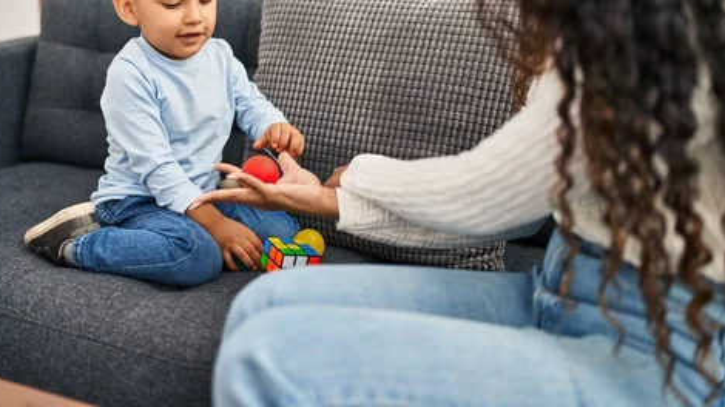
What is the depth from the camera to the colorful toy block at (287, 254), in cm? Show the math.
Edges: (260, 266), (321, 256)
True size across the view ≈ 9.5 cm
Size in pixels = √((321 − 260)² + (266 − 256)²) = 62 px
Focal length ≈ 890 px
Depth = focal length × true size ÷ size in pixels = 890 × 9.5 ÷ 62 = 136.4 cm
